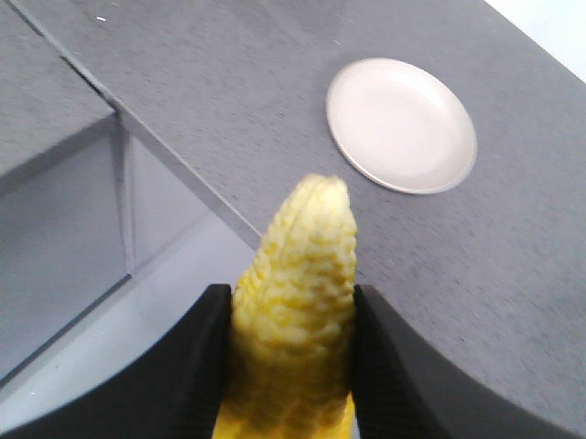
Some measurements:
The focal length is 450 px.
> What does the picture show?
A black gripper holds a yellow corn cob over a grey recessed area, with a pale round dish on the speckled counter nearby.
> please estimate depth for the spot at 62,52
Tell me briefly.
I'd estimate 496 mm.
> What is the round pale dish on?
The grey speckled counter
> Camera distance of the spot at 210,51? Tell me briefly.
Its depth is about 545 mm.
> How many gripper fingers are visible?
Two
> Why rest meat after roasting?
Resting helps the meat keep more of its juices when it is cut.
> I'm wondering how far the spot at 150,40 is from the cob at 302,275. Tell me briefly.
I'd say 510 mm.
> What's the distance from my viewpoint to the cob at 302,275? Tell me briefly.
It's about 101 mm away.
